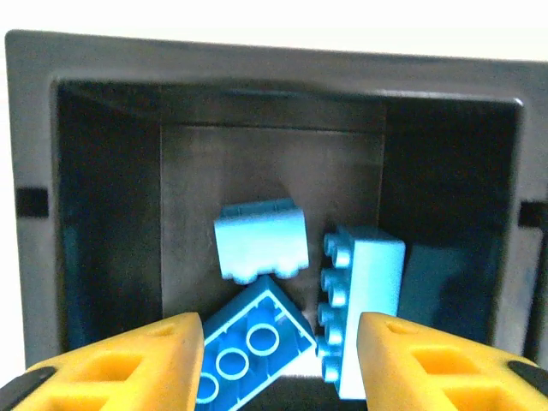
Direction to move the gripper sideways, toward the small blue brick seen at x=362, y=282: right.
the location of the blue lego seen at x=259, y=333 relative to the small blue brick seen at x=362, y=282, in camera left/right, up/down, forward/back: 39 mm to the left, 23 mm down and 11 mm forward
